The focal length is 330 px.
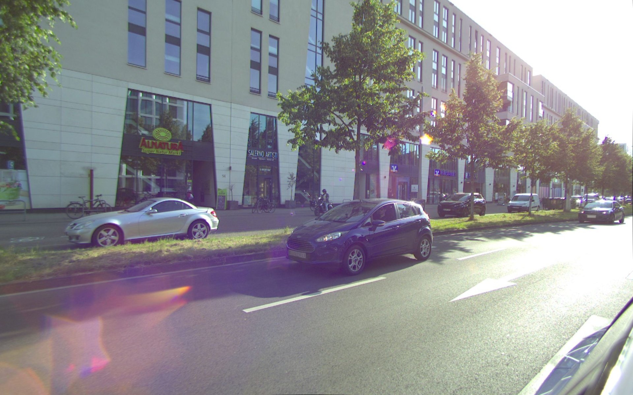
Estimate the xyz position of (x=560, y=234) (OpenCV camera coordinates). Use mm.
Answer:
(10098, 1602, 13284)

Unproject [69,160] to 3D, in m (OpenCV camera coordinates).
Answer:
(-12.68, -1.68, 17.09)

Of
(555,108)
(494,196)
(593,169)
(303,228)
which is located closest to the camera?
(303,228)

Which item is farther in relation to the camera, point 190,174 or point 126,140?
point 190,174

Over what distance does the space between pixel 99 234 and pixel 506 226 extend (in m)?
17.7

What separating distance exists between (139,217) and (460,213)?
1903 cm

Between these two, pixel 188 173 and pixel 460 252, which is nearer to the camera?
pixel 460 252

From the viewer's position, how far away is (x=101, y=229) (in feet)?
27.4

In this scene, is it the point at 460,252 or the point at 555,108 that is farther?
the point at 555,108

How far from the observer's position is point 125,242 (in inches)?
321

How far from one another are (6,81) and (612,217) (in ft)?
93.6

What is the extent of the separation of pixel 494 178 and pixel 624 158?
15.1 m

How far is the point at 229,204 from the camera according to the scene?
877 inches

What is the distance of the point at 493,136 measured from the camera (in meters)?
18.7

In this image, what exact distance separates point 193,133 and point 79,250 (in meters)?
15.1

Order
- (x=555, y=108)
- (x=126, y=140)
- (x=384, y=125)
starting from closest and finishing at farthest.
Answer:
(x=384, y=125)
(x=126, y=140)
(x=555, y=108)

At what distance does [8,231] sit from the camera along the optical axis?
11138mm

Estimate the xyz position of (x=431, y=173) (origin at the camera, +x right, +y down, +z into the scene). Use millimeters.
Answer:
(14581, -2410, 40169)

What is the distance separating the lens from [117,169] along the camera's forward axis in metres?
21.4

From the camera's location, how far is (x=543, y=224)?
1834cm

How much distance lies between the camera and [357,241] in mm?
6396

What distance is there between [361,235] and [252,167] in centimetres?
2514

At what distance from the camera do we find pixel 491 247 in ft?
31.9
